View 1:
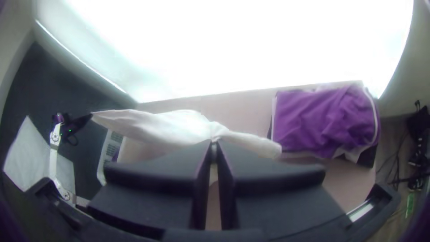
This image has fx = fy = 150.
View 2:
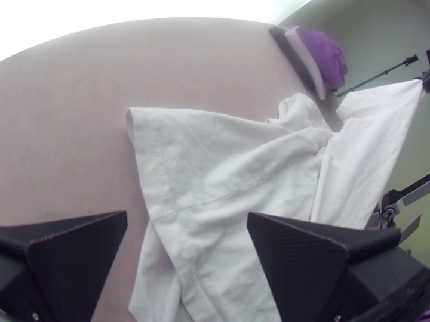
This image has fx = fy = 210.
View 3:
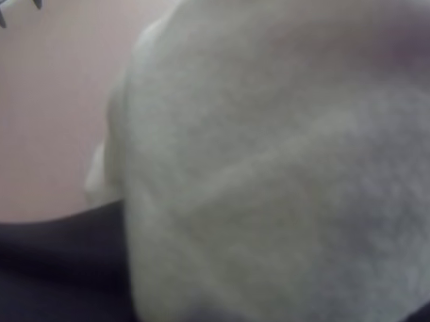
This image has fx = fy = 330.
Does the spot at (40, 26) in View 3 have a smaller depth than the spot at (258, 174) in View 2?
No.
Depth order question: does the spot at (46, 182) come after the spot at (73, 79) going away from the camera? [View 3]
No.
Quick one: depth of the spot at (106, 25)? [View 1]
525 mm.
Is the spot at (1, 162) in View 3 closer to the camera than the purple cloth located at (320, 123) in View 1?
No.
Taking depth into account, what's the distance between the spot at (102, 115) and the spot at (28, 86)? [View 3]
206 mm.
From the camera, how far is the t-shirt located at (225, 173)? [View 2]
201 mm.
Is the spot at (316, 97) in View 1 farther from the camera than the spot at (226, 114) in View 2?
Yes.
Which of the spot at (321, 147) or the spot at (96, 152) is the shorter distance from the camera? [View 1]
The spot at (321, 147).
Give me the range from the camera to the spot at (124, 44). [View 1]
634 mm.
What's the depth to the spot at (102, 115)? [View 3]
443 mm.
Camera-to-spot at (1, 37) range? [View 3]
649 mm.
